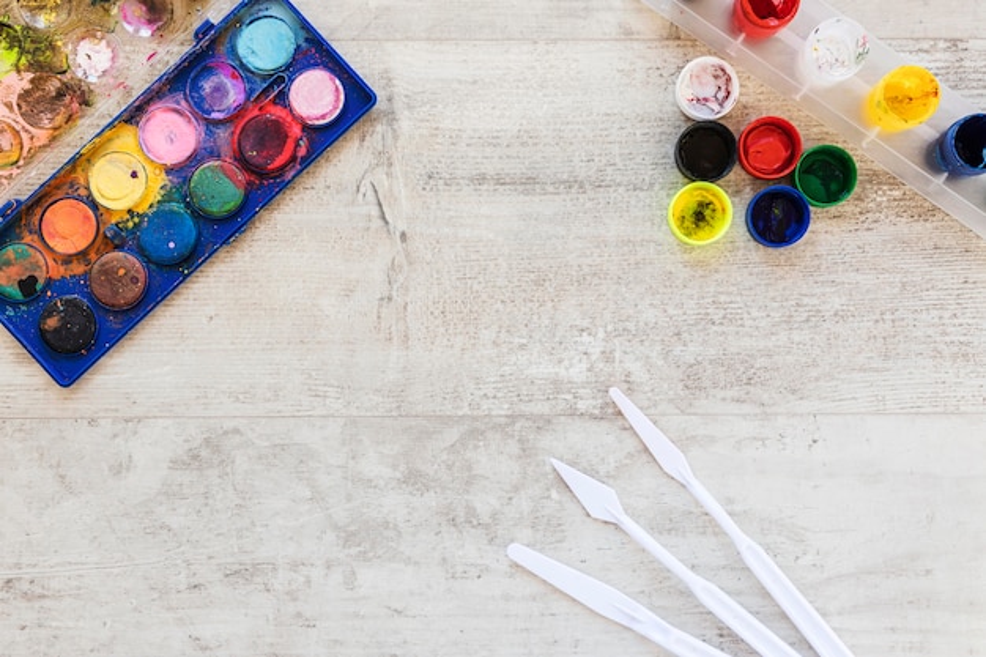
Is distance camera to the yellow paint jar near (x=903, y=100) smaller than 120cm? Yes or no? yes
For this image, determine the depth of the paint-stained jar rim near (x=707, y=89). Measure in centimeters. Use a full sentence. From where the picture was taken, the paint-stained jar rim near (x=707, y=89) is about 56cm away.
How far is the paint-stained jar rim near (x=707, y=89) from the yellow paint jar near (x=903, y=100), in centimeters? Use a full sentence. The paint-stained jar rim near (x=707, y=89) and the yellow paint jar near (x=903, y=100) are 8cm apart.
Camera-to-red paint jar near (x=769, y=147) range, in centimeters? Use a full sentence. In this image, the depth of the red paint jar near (x=769, y=147) is roughly 57cm.
